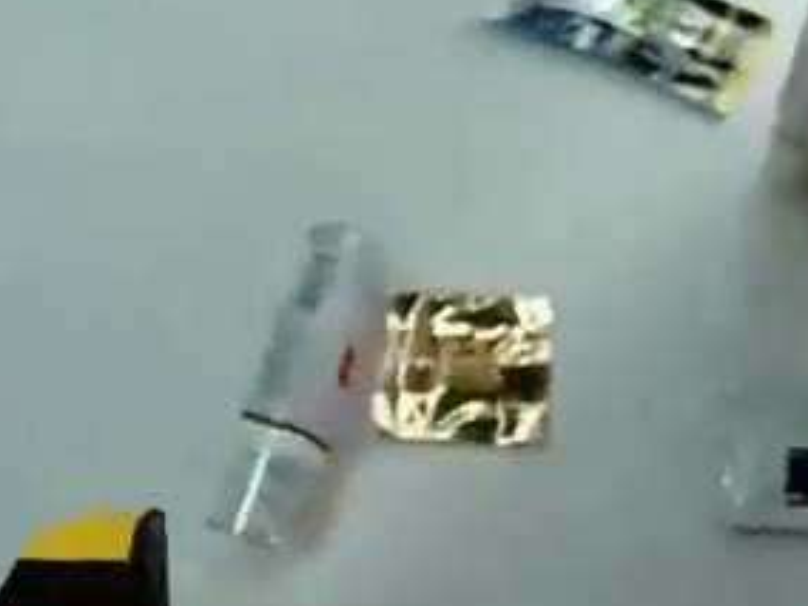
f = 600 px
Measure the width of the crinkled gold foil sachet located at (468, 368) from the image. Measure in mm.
63
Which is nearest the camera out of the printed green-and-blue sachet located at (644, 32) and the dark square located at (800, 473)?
dark square
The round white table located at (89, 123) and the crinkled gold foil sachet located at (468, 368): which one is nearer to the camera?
crinkled gold foil sachet
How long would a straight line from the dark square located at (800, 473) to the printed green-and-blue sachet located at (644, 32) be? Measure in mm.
261
